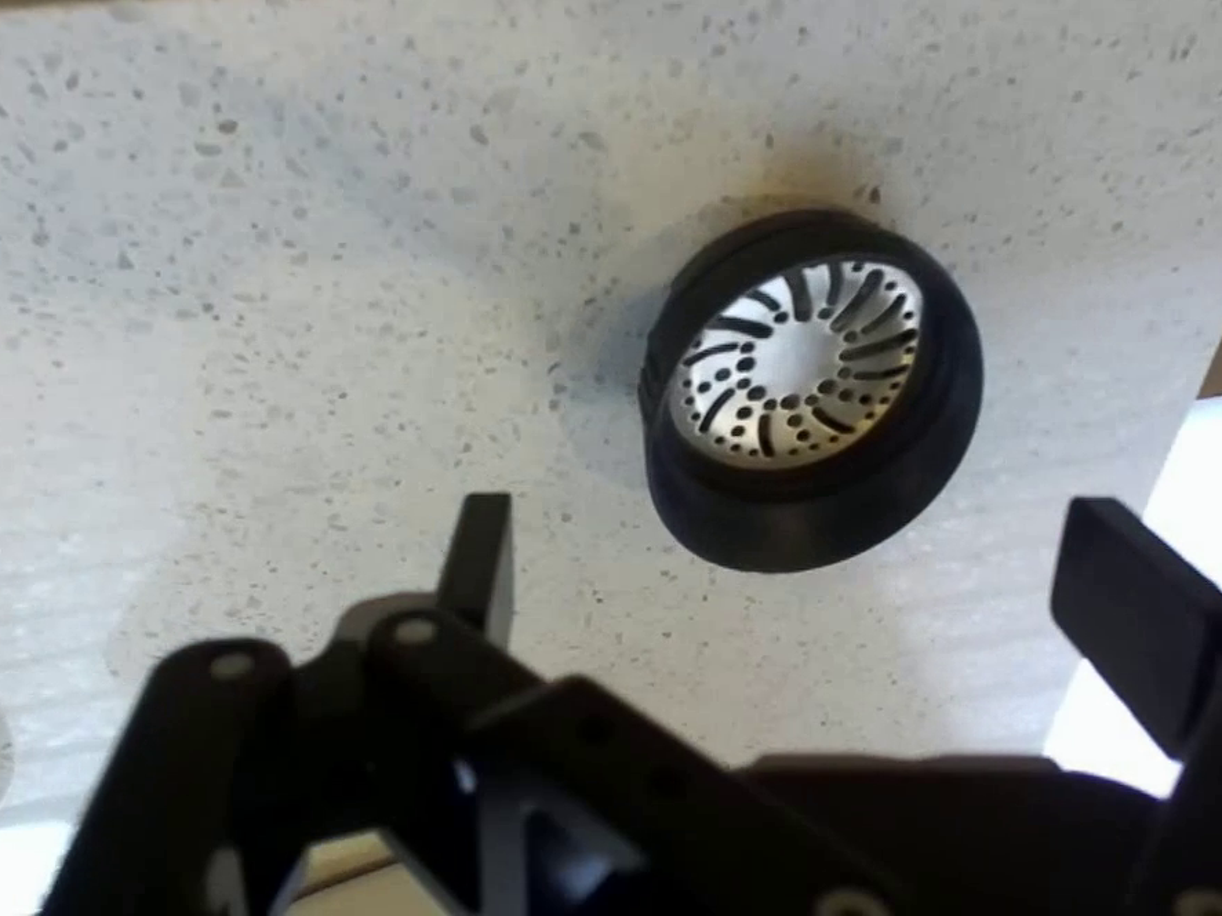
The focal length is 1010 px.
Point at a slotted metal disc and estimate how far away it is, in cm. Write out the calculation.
Pixel: (790, 373)
Edges: (683, 433), (922, 299)
Span in the image = √((922 - 683)² + (433 - 299)²) = 274 px
Actual span ≈ 6.7 cm
Depth = focal length · actual span / span in the image = 1010 · 6.7 / 274 = 24.7 cm
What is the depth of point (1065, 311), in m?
0.277
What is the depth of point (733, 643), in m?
0.345
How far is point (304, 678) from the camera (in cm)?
11.4
